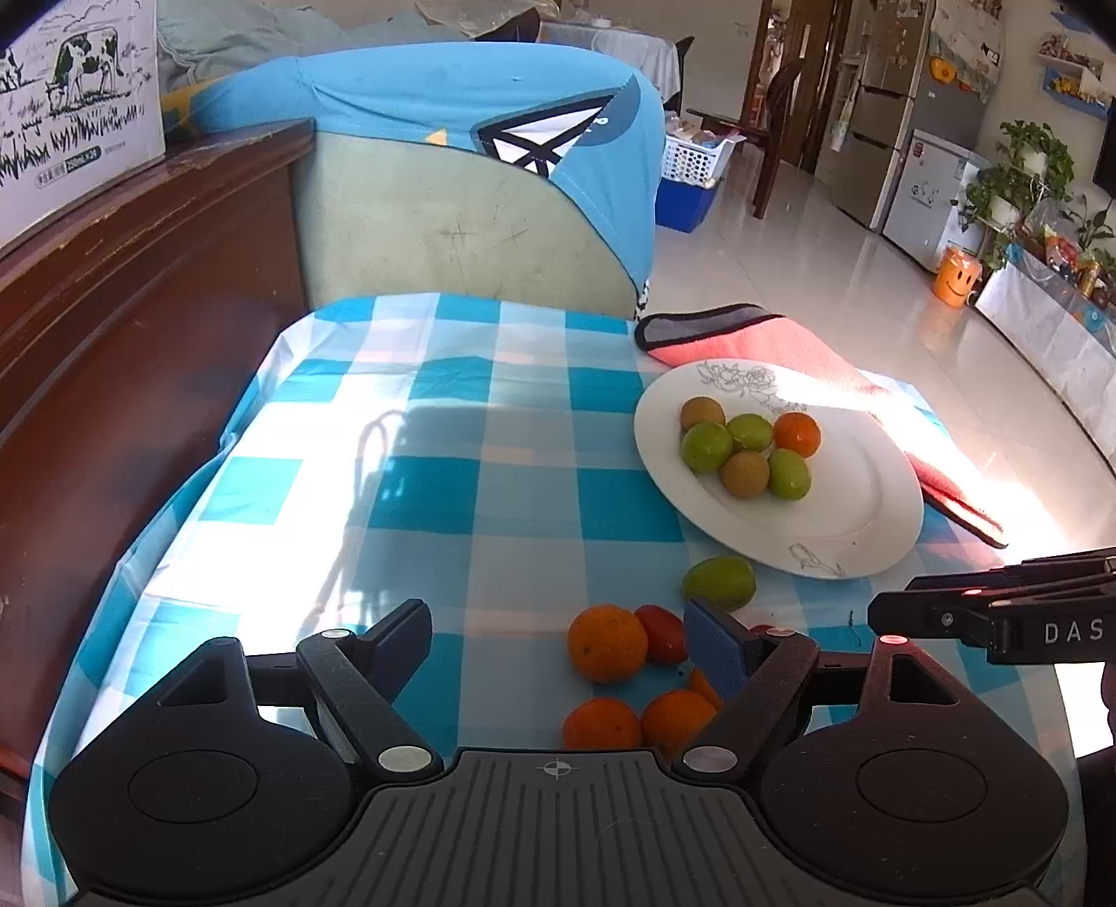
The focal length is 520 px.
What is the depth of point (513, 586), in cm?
24.5
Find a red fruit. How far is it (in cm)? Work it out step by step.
Pixel: (662, 631)
Edge pixels: (655, 605), (670, 666)
Size in the image = sqrt((670 - 655)**2 + (666 - 605)**2) = 63 px
Physical size ~ 2.8 cm
Distance from the camera = focal length * physical size / size in the image = 520 * 2.8 / 63 = 23.1 cm
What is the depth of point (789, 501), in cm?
29.6
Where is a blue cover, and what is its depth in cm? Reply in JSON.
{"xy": [407, 93], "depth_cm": 31.3}
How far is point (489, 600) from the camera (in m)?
0.238
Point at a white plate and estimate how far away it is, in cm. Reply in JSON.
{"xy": [858, 501], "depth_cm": 29.8}
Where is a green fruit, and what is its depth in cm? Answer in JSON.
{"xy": [719, 582], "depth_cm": 23.1}
